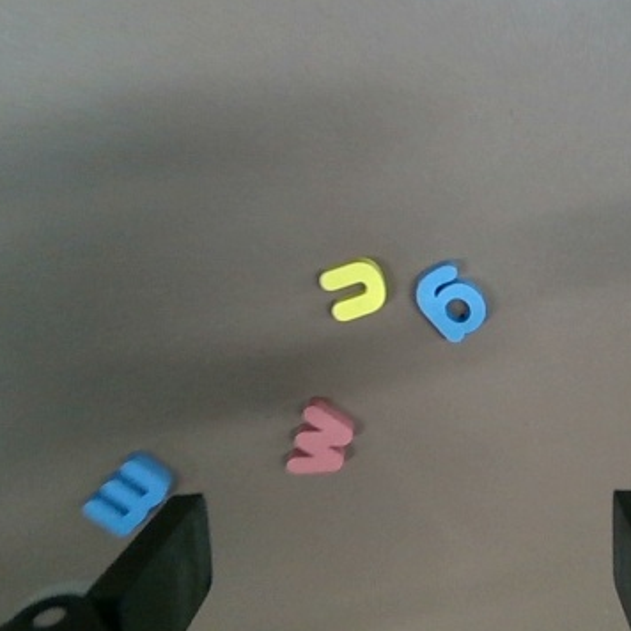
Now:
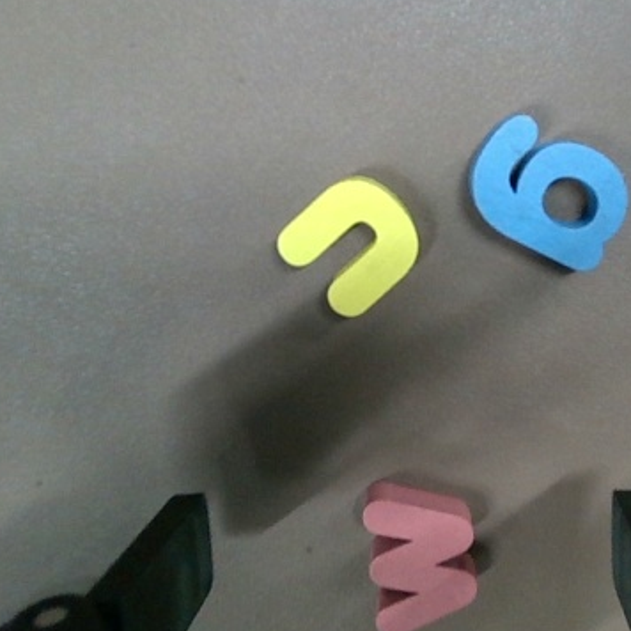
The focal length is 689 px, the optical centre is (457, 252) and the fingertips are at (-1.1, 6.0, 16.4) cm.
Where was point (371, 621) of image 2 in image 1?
[285, 463]
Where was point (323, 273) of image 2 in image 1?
[335, 297]
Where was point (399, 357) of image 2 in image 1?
[353, 346]
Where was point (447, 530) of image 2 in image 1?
[340, 432]
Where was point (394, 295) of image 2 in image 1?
[363, 318]
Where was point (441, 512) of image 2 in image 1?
[341, 423]
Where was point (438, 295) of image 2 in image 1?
[383, 325]
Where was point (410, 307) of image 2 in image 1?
[368, 326]
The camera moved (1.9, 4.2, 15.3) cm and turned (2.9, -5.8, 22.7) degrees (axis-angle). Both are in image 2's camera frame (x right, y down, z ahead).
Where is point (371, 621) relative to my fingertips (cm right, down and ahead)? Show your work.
Match in image 1: (285, 463)
Lens distortion: small
Corrected for the turn = (285, 463) rotated by (-2.9, 5.8, -22.7) degrees = (454, 535)
Shift in y = 535 - 621 = -86 px
Pixels from centre = 535 - 252 = 283 px
Depth = (focal length * move down - pixels from centre * move ahead) / shift = (689 * 4.2 - 283 * 15.3) / (-86) = (2893.8 - 4329.9) / (-86) = -1436.1 / (-86) = 16.7 cm
Right of the camera = (x - centre x) * depth / focal length = (371 - 457) * 16.7 / 689 = -2.1 cm
Down from the camera = (y - centre y) * depth / focal length = (621 - 252) * 16.7 / 689 = 8.9 cm
Offset = (right, down, depth) - fingertips = (-2.1, 8.9, 16.7) - (-1.1, 6.0, 16.4) = (-1.0, 2.9, 0.3) cm
Between the fingers? no
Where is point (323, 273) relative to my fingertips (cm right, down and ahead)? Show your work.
Match in image 1: (335, 297)
Lens distortion: small
Corrected for the turn = (335, 297) rotated by (-2.9, 5.8, -22.7) degrees = (437, 360)
Shift in x = 437 - 323 = 114 px
Pixels from centre = 437 - 457 = -20 px
Depth = (focal length * move right - pixels from centre * move ahead) / shift = (689 * 1.9 - (-20) * 15.3) / 114 = (1309.1 - (-306)) / 114 = 1615.1 / 114 = 14.2 cm
Right of the camera = (x - centre x) * depth / focal length = (323 - 457) * 14.2 / 689 = -2.8 cm
Down from the camera = (y - centre y) * depth / focal length = (273 - 252) * 14.2 / 689 = 0.4 cm
Offset = (right, down, depth) - fingertips = (-2.8, 0.4, 14.2) - (-1.1, 6.0, 16.4) = (-1.7, -5.6, -2.2) cm
Between the fingers? no
